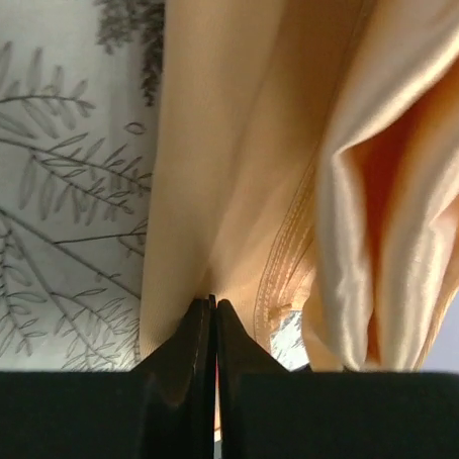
Question: Does the ray from the fingers go within 1.4 in of the cloth at [361, 115]? Answer yes or no.
Answer: no

Question: Forward gap along the tool axis between gripper tips and the cloth at [361, 115]? Tell me briefly.
Answer: 0.3 in more.

